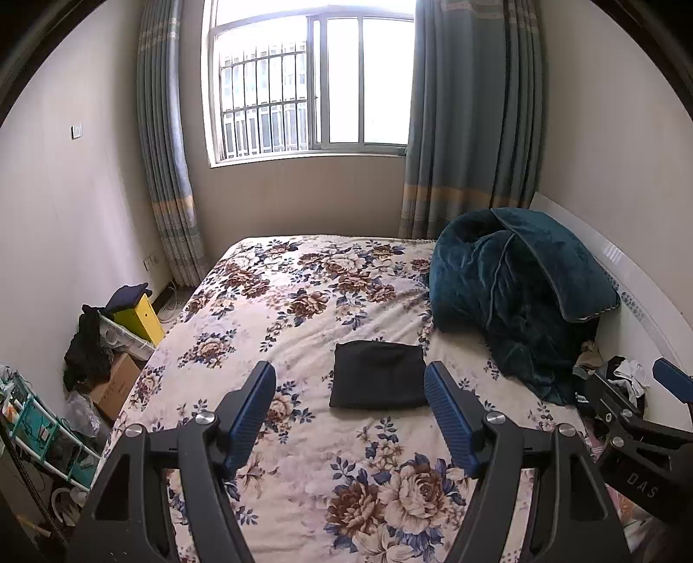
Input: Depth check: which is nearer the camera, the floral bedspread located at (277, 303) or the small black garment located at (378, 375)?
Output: the small black garment
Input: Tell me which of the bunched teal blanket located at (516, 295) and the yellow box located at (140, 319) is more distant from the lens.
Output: the yellow box
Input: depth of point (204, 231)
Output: 67.7 inches
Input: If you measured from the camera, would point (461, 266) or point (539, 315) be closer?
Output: point (539, 315)
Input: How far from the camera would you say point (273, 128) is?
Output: 58.8 inches
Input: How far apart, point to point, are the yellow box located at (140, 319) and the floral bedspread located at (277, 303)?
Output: 38.4 inches
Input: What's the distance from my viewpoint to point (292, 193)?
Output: 61.1 inches
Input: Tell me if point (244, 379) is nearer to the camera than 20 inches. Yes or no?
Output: no
